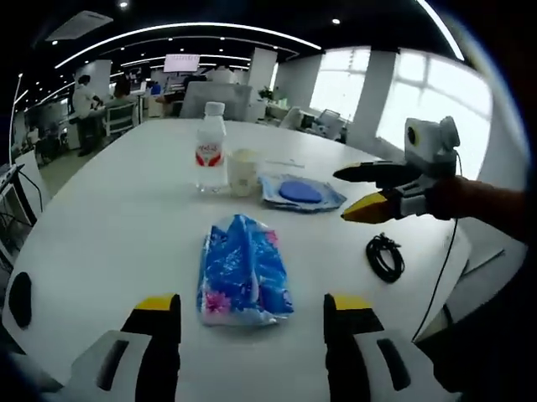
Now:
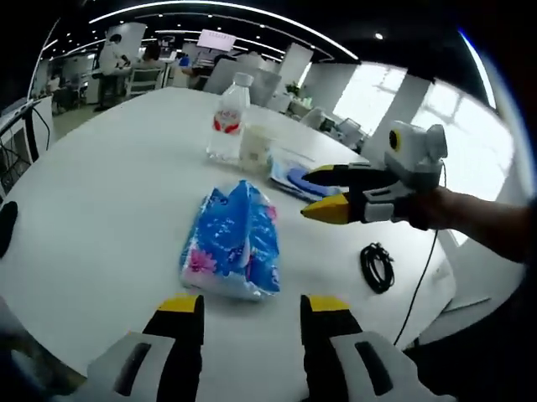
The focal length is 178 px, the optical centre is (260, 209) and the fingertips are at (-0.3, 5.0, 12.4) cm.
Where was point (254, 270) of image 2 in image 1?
[266, 299]
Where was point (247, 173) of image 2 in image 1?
[240, 199]
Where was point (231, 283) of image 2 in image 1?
[247, 317]
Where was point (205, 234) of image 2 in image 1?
[214, 274]
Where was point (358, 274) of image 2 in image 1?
[367, 269]
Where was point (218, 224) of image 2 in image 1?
[224, 261]
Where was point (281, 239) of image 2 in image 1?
[285, 261]
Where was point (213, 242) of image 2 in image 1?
[223, 280]
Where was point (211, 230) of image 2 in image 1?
[219, 269]
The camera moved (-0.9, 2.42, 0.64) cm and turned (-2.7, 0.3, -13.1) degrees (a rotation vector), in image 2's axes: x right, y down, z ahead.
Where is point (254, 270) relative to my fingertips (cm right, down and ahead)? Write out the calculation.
Match in image 1: (266, 299)
Lens distortion: too large to triangulate
Estimated depth ≈ 17.0 cm
Right of the camera ≈ -0.6 cm
Down from the camera ≈ 6.1 cm
Offset = (right, down, depth) - fingertips = (-0.6, 6.1, 17.0) - (-0.3, 5.0, 12.4) = (-0.3, 1.1, 4.6) cm
Between the fingers? no
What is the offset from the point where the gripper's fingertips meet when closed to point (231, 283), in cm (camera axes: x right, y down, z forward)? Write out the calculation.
Match in image 1: (247, 317)
Lens distortion: too large to triangulate
Estimated depth ≈ 15.3 cm
Right of the camera ≈ -2.7 cm
Down from the camera ≈ 6.8 cm
Offset = (right, down, depth) - fingertips = (-2.7, 6.8, 15.3) - (-0.3, 5.0, 12.4) = (-2.4, 1.8, 2.9) cm
Between the fingers? no
